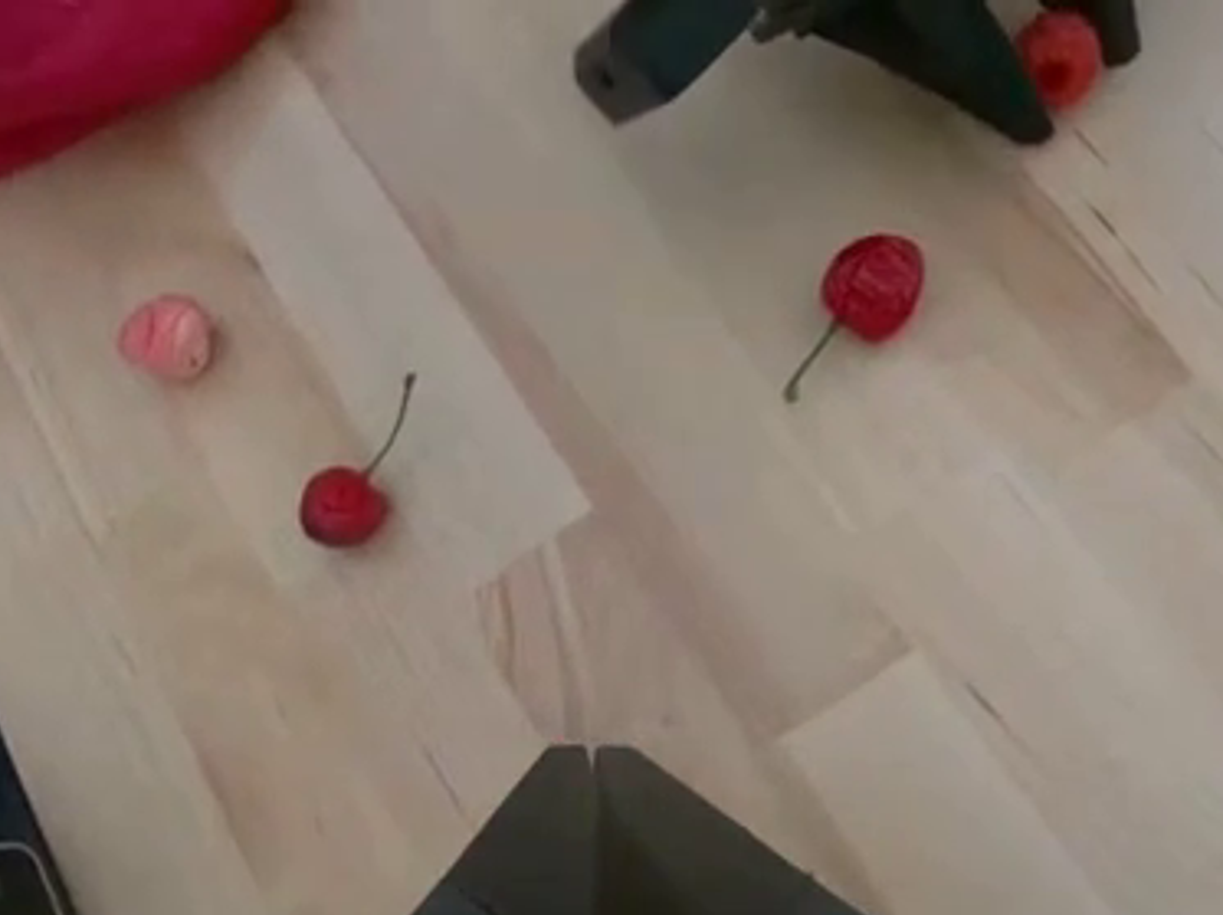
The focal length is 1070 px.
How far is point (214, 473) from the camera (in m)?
0.334
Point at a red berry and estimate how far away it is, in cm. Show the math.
Pixel: (339, 496)
Opposite edges: (303, 506), (388, 506)
Span in pixels = 388 - 303 = 85 px
Actual span ≈ 2.4 cm
Depth = focal length × actual span / span in pixels = 1070 × 2.4 / 85 = 30.2 cm
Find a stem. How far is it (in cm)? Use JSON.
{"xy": [791, 391], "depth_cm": 28.6}
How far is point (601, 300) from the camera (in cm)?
30.7
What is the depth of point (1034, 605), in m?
0.259
